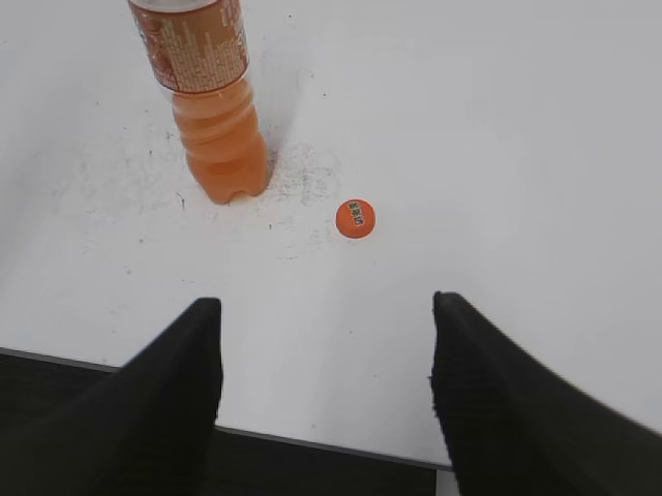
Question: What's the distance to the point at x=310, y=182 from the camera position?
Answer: about 40.4 centimeters

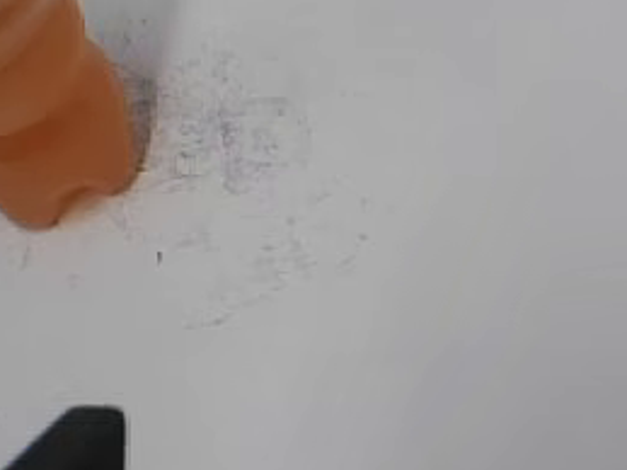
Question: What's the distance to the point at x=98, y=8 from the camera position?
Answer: about 45.0 centimeters

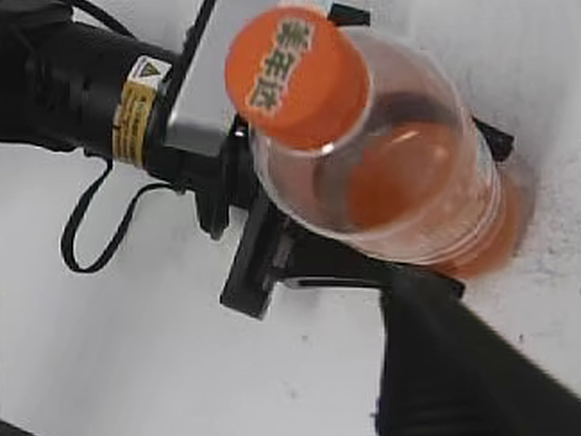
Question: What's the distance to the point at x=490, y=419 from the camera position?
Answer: about 8.6 centimeters

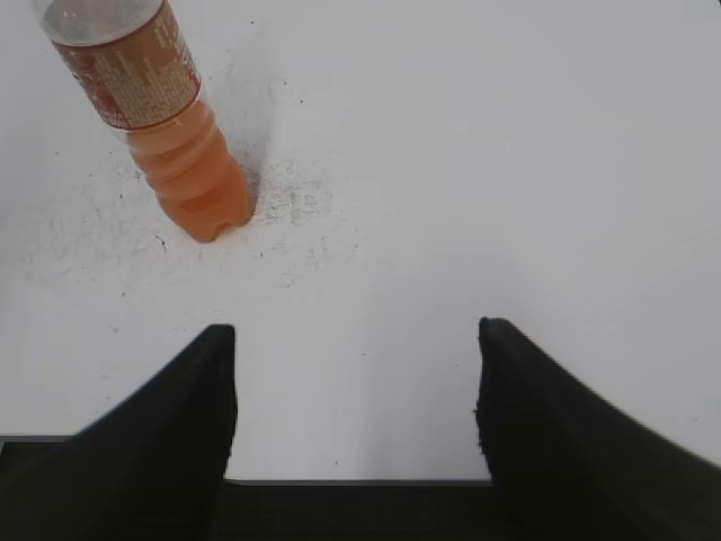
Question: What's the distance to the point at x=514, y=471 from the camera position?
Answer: about 10.0 centimeters

